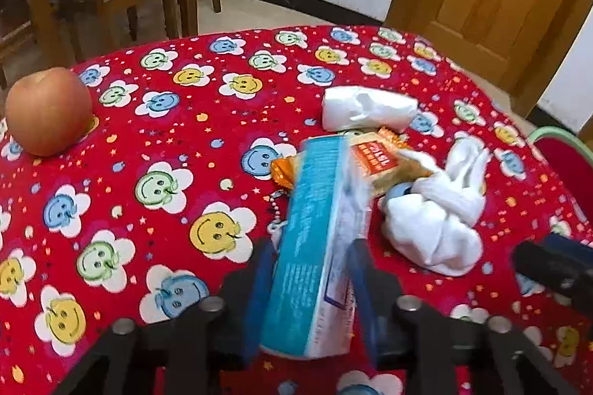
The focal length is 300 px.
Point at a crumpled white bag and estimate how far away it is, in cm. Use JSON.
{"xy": [368, 109], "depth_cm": 21.8}
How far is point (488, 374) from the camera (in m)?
0.053
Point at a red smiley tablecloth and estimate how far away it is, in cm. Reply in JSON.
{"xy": [121, 218], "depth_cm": 15.3}
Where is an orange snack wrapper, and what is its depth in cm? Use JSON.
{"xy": [375, 159], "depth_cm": 18.7}
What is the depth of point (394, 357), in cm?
6.4
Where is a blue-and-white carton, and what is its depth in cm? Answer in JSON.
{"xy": [314, 237], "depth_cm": 10.8}
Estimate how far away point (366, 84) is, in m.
0.281
